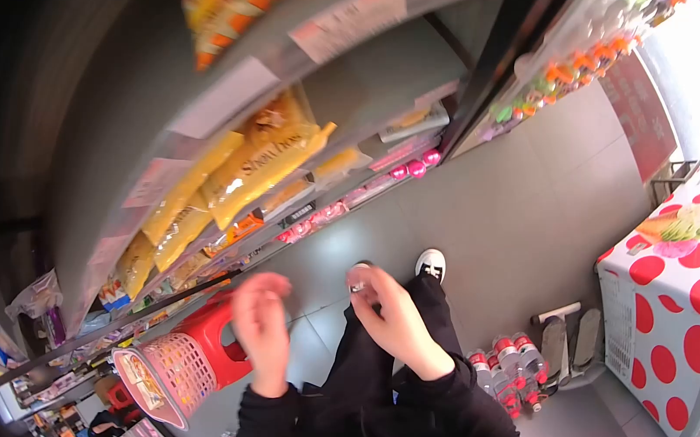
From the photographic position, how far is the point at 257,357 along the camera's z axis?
25.2cm

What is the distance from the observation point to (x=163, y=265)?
0.325 m

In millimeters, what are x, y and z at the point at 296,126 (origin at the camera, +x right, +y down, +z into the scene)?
(-51, -88, 240)

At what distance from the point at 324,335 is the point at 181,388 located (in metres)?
0.741

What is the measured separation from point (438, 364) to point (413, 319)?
0.197ft

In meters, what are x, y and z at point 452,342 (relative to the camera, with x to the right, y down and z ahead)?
(0.256, 0.312, 0.584)

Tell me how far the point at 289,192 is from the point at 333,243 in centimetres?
81.9

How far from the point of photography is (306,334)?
4.019ft

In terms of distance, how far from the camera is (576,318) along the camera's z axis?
2.795ft

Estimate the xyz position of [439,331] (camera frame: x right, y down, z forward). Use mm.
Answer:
(219, 280, 594)

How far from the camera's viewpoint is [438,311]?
65.4 centimetres

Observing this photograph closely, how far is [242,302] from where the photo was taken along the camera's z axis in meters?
0.263

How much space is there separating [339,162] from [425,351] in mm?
312

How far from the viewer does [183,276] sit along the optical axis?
0.532 m

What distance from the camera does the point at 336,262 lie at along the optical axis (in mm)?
1242

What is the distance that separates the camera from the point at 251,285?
27.4cm
